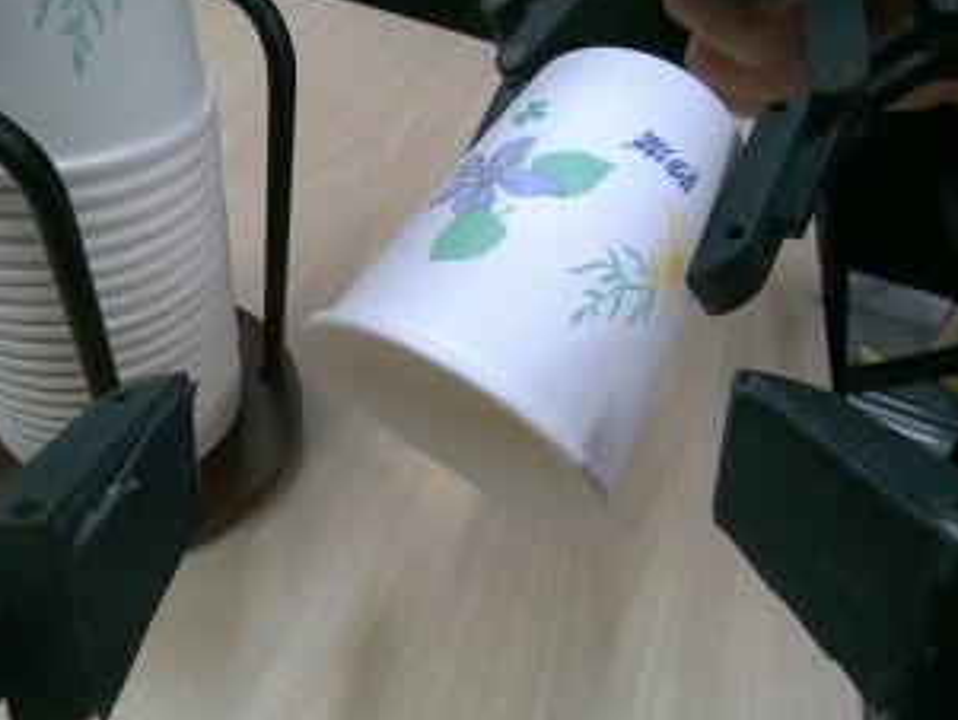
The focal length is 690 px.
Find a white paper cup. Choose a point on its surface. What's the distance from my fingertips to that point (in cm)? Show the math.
Where the fingertips would meet: pixel (451, 412), depth ≈ 11.4 cm
White paper cup: pixel (498, 339), depth ≈ 10.8 cm
Ahead = object depth − fingertip depth = 10.8 − 11.4 = -0.6 cm
Right of the fingertips ≈ 0.7 cm
Down from the fingertips ≈ -1.2 cm
Distance = √(ahead² + right² + down²) = √((-0.6)² + 0.7² + (-1.2)²) = 1.5 cm
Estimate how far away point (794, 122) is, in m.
0.131
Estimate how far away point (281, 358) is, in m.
0.225
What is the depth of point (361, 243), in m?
0.310
